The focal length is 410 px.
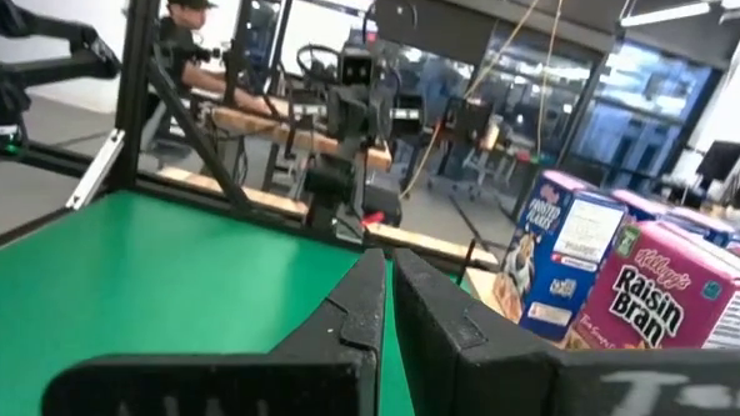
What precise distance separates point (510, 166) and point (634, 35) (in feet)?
5.227

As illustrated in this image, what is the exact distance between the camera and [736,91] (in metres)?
3.708

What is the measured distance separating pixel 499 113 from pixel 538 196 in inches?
149.28

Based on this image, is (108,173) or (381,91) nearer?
(381,91)

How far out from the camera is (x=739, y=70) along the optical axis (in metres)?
3.734

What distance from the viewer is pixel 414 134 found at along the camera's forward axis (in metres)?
0.590

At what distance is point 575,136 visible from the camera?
3999 millimetres

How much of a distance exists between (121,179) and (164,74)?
21.0 cm

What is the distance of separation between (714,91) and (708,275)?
494.9 centimetres

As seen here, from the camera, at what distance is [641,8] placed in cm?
361.9

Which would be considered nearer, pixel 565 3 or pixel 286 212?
pixel 286 212

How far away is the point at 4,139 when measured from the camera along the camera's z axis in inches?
29.98

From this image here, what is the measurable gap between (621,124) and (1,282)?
4656 mm

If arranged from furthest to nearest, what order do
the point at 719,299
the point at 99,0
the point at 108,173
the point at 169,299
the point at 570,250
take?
the point at 99,0
the point at 108,173
the point at 169,299
the point at 570,250
the point at 719,299

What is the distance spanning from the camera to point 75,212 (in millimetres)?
585

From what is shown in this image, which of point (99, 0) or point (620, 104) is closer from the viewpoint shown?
point (99, 0)

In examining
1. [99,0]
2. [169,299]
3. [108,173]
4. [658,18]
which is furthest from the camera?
[658,18]

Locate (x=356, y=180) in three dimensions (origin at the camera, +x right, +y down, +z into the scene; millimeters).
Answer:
(-23, -48, 708)

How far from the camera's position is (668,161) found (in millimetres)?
4075

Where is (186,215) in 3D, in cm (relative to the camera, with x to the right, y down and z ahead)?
(-30.3, 1.2, 66.4)

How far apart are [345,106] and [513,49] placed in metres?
3.727

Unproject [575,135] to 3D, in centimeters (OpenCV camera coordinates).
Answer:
(199.8, -70.7, 398.8)

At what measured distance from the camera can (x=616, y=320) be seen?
0.257m
